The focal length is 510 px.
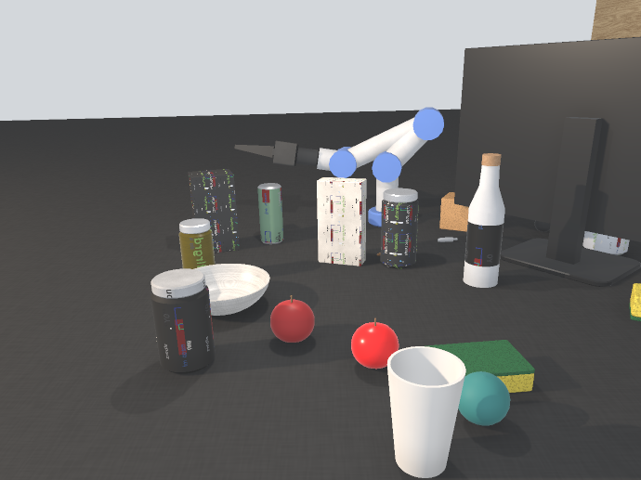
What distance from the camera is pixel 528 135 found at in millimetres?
1031

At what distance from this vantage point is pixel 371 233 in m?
1.24

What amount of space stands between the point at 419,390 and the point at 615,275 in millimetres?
665

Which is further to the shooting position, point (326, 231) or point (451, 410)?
point (326, 231)

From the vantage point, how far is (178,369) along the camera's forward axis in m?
0.65

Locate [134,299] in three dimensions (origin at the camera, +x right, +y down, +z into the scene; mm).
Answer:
(-329, 105, 891)

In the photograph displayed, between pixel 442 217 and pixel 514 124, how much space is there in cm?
28.6

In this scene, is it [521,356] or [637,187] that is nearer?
[521,356]

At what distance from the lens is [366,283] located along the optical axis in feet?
3.08

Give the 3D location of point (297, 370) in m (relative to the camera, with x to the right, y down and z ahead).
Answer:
(-0.030, 0.172, 0.663)

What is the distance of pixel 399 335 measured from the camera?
29.52 inches

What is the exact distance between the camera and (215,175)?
1075mm

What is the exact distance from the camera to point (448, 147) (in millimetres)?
2628

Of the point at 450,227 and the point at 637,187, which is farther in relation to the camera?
the point at 450,227

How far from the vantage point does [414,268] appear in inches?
39.67

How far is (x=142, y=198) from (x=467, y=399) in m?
1.38

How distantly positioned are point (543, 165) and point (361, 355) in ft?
2.01
